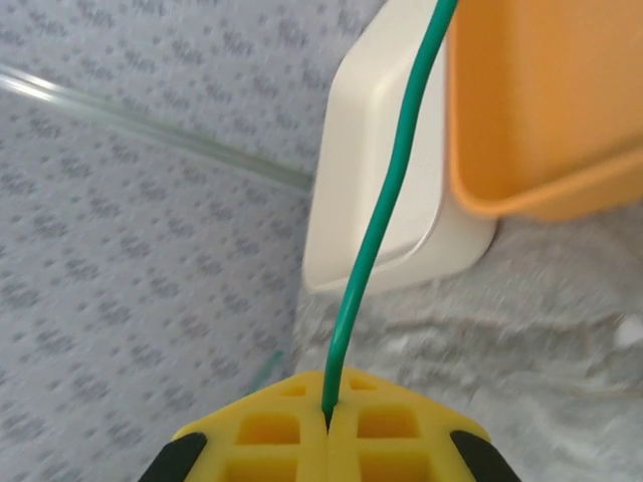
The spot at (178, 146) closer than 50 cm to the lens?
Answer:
No
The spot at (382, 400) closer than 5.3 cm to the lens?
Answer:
No
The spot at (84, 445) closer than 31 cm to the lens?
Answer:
No
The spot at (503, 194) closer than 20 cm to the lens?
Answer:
No
